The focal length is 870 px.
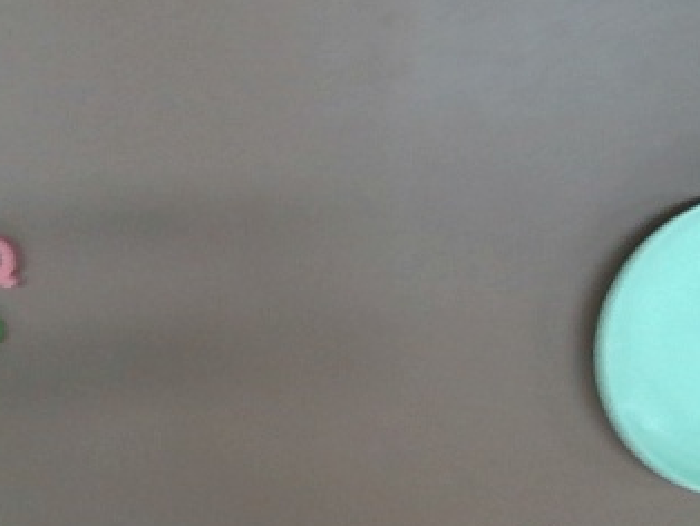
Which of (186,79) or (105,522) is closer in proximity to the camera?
(186,79)

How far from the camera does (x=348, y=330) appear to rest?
56.3 centimetres

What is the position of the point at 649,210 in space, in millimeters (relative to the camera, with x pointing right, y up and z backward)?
(190, 34, -553)

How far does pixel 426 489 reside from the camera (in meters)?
0.583

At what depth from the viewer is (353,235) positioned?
1.812ft

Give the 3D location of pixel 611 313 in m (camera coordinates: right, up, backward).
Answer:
(0.162, -0.031, -0.541)

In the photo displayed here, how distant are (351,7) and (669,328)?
28.7cm

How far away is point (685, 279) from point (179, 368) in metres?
0.331

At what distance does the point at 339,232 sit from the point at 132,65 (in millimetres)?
167

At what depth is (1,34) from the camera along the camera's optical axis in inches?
20.76

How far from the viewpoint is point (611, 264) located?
55.8 cm

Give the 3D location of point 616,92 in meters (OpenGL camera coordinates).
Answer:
(0.165, 0.106, -0.539)

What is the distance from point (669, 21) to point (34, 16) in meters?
0.393

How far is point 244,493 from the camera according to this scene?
58.2 centimetres

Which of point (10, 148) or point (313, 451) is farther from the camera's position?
point (313, 451)

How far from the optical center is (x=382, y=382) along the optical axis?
569 mm

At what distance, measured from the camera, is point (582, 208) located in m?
0.552

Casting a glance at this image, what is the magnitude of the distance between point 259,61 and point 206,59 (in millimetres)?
33

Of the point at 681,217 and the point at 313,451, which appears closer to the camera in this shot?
the point at 681,217

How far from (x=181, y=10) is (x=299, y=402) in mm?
262

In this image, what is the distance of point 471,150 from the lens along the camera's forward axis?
544 mm
